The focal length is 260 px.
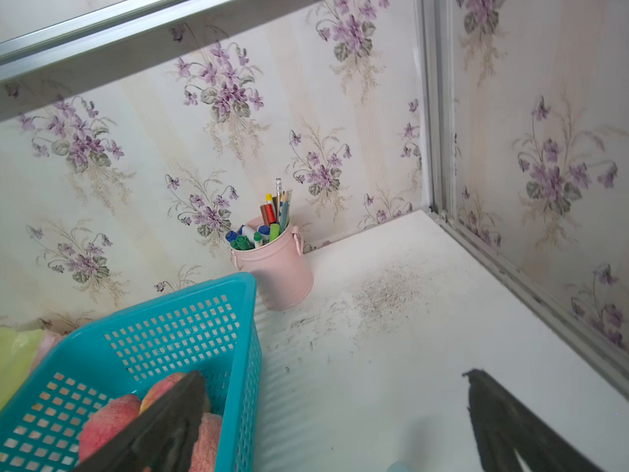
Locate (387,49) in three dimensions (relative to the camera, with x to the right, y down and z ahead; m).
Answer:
(0.123, -0.289, 0.430)

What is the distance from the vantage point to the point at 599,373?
235 mm

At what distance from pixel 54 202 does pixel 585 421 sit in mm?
724

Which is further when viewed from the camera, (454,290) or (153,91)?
(153,91)

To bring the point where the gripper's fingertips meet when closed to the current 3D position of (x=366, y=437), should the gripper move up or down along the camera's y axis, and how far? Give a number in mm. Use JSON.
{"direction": "down", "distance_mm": 130}

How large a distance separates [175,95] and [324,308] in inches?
15.00

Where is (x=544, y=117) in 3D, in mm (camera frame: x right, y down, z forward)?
(266, -127, 286)

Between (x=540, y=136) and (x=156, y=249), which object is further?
(x=156, y=249)

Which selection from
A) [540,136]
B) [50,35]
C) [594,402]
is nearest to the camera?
[594,402]

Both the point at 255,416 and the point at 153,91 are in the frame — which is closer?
the point at 255,416

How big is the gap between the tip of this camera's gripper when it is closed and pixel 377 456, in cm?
20.4

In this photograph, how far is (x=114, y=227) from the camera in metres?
0.493

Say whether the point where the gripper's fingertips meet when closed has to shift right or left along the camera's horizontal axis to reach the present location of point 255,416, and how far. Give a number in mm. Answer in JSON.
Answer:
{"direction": "left", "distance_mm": 68}

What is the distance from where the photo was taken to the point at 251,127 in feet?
1.513

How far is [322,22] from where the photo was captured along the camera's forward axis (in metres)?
0.404

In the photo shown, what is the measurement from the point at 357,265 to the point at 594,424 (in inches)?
12.04

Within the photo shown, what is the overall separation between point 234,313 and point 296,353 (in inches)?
3.75

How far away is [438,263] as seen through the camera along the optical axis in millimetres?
394

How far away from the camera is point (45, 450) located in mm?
292

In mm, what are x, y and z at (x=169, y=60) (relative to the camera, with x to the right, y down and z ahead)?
(-212, -240, 402)

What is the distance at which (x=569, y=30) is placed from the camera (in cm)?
23.6

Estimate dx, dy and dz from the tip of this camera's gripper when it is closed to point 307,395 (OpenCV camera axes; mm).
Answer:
(-14, 118, 205)

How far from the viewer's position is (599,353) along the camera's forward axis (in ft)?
0.867

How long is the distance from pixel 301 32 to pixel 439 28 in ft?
0.698

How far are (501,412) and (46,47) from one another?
55.2 cm

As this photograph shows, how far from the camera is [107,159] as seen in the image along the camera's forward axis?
0.447m

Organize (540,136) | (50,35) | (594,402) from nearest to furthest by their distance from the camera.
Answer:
(594,402)
(540,136)
(50,35)
